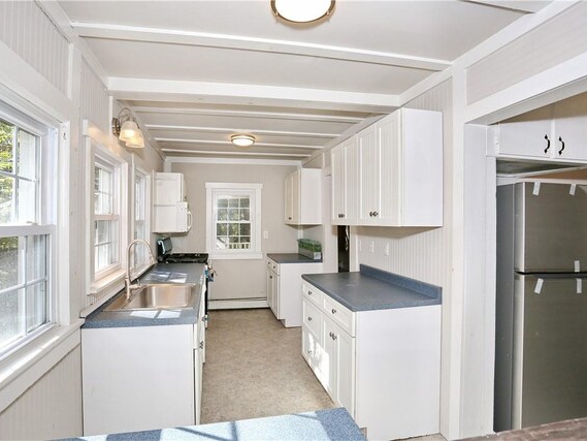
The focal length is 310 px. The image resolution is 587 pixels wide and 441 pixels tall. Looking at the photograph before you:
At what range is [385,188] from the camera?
89.3 inches

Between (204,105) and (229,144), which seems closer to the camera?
(204,105)

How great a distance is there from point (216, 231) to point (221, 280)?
789 mm

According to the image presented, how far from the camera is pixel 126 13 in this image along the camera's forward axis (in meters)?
1.51

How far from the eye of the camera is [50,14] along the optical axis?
1.36 m

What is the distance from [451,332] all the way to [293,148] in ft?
10.1

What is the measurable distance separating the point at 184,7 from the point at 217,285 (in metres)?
4.17

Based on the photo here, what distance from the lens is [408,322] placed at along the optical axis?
2168 millimetres

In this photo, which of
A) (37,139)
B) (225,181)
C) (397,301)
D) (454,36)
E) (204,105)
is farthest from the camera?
(225,181)

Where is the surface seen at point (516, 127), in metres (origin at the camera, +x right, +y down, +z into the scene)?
(1.45, -0.60, 2.09)

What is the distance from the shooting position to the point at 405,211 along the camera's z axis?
83.3 inches

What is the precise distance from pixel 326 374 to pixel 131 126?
2.42 meters

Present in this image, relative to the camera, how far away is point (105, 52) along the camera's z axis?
1874 millimetres

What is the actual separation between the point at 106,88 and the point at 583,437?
9.66 feet

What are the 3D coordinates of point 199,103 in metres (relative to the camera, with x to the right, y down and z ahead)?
(-0.82, -1.02, 2.70)

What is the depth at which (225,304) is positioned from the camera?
5.01m

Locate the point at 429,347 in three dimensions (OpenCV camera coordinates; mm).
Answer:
(935, 874, 2196)

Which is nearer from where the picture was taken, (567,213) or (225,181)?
(567,213)

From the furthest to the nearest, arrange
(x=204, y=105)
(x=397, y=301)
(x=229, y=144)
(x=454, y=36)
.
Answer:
(x=229, y=144)
(x=204, y=105)
(x=397, y=301)
(x=454, y=36)

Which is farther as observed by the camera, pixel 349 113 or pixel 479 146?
pixel 349 113

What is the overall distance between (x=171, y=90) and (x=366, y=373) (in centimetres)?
241

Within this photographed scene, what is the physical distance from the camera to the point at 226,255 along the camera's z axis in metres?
5.05

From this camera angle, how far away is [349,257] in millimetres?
3806
